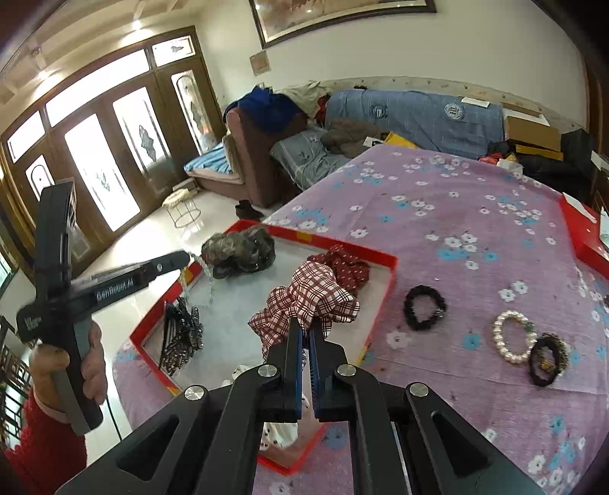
> Can you tell how far the brown sofa @ (251, 152) is from the camera?
approx. 1.63 m
> Can you tell how far point (293, 67) is from the camera?
approx. 1.82 m
> Can you tell how far point (354, 114) is from the camera?
approx. 1.54 m
> Can you tell how far point (295, 136) is from the camera?
approx. 1.69 m
> Can you tell how far point (101, 296) is from the camera?
approx. 0.11 m
